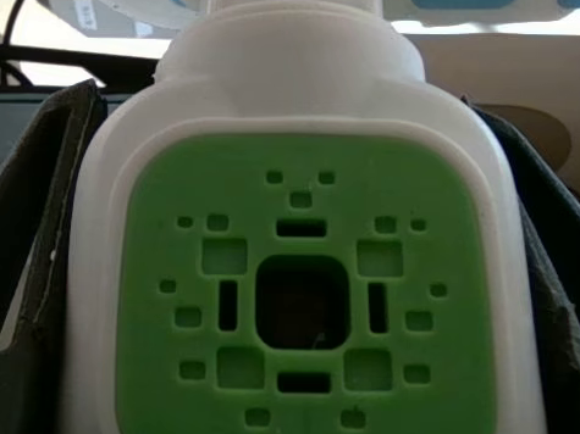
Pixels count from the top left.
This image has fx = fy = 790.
The camera's distance to the point at 397,135 comes out to 92mm.
Looking through the camera, the point at 120,428 is about 80mm away.
The estimated distance from the point at 255,85 to the point at 286,291 is 26mm.
The camera's distance to the point at 286,291 comes out to 88mm.
Looking through the camera, the point at 357,173 is about 90mm away.
Measured from the camera, the point at 387,399 is 83mm away.
The camera's distance to the point at 268,49 comes out to 97mm.
From where the picture was taken, the point at 255,85 is about 95mm away.
